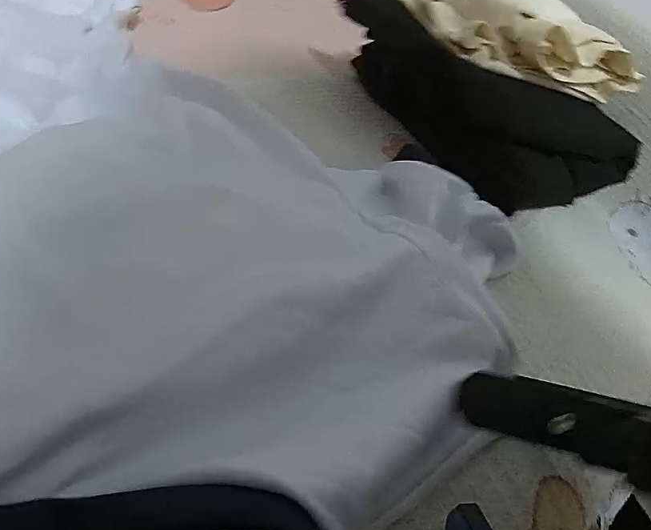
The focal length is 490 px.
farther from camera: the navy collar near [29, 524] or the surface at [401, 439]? the surface at [401, 439]
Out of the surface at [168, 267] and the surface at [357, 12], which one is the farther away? the surface at [357, 12]
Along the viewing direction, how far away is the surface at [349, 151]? about 321 mm
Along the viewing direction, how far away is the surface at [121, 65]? about 256 mm
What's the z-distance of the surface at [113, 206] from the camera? about 151 mm
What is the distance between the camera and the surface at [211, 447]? about 117 mm
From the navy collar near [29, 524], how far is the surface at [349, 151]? about 283 mm
